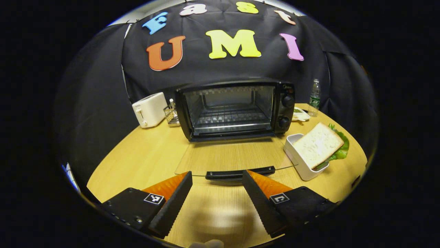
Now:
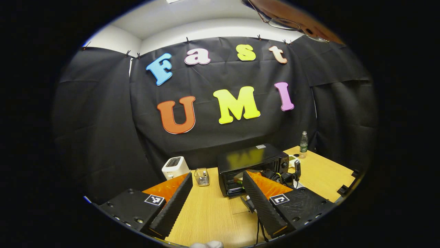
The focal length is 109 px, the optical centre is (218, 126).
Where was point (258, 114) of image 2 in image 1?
[258, 54]
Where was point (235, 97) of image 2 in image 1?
[231, 36]
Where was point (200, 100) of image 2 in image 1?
[190, 38]
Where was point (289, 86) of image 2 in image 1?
[298, 41]
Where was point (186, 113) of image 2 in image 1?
[173, 49]
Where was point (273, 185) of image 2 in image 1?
on the gripper
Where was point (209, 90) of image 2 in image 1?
[202, 31]
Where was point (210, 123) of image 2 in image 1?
[199, 58]
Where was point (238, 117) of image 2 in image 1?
[233, 54]
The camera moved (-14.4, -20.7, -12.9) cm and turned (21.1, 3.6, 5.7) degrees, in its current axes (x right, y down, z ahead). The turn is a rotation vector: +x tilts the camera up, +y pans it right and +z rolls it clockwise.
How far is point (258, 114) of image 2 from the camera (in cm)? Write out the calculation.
In image 1: (258, 54)
Lens distortion: too large to triangulate
Estimated depth: about 84.5 cm
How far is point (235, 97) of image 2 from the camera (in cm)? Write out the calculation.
In image 1: (231, 36)
Lens distortion: too large to triangulate
Estimated depth: about 83.3 cm
